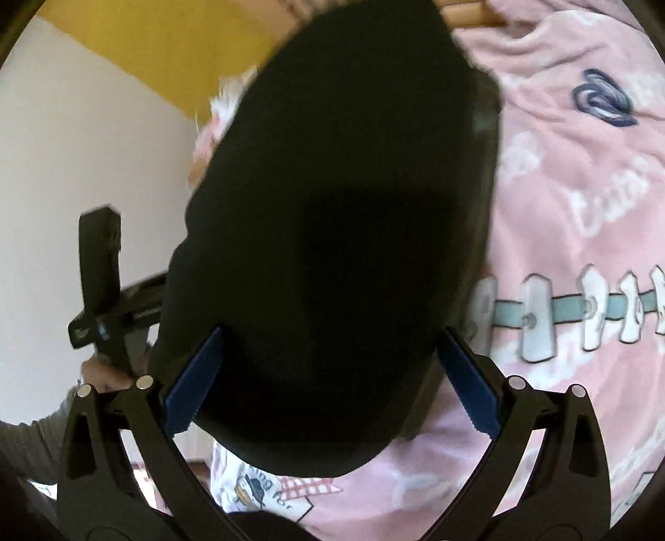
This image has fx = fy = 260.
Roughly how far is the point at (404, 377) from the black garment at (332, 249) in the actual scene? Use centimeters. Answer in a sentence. The point at (404, 377) and the black garment at (332, 249) sit about 6.3 centimeters from each other.
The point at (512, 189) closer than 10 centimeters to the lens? Nope.
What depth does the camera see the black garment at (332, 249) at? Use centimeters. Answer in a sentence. The distance between the lens and the black garment at (332, 249) is 10.1 centimeters.
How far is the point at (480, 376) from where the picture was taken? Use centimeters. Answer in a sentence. Measured from the camera, the point at (480, 376) is 7.1 centimeters away.
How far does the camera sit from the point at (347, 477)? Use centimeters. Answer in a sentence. Along the camera's viewing axis, the point at (347, 477) is 19.7 centimeters out.
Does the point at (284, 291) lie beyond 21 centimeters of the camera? Nope.
